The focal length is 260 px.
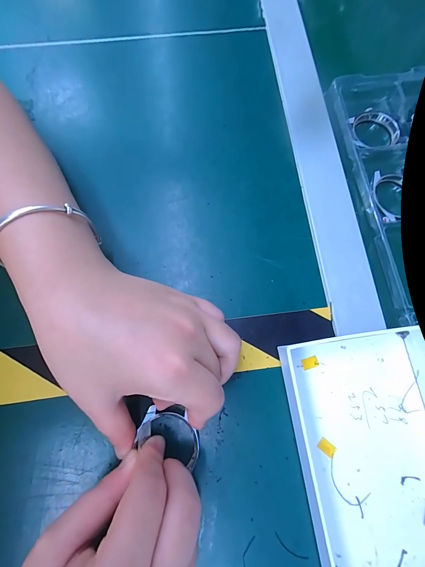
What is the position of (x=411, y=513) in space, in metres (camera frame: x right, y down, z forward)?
(0.128, 0.148, 0.170)

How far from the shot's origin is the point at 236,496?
0.574ft

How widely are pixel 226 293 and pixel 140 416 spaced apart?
0.105 meters

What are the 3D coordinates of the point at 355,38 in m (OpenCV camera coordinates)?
(0.297, -0.508, 0.545)

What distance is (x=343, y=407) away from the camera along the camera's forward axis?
185mm

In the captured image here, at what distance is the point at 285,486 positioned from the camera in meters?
0.176

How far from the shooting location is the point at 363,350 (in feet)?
0.637

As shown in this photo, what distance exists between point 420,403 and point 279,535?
0.429 feet

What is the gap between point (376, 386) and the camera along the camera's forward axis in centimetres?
18.9

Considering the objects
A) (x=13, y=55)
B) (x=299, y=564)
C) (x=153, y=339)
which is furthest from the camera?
(x=13, y=55)

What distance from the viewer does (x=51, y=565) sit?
12.0 centimetres

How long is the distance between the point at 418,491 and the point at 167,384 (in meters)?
0.185

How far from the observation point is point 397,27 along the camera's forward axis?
0.524 meters

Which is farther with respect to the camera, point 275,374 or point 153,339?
point 275,374

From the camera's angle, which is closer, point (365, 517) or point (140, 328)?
point (140, 328)

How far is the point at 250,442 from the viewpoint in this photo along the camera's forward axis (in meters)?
0.184

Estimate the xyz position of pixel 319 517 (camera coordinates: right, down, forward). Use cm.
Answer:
(6.9, 15.1, 17.0)

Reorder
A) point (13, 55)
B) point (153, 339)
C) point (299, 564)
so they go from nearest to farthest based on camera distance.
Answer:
1. point (153, 339)
2. point (299, 564)
3. point (13, 55)

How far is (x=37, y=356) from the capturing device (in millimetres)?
195

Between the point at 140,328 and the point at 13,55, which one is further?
the point at 13,55

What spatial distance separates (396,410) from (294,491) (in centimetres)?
9.0

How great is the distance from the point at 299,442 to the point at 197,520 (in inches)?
3.30

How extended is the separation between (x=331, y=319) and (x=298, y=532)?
14.1cm
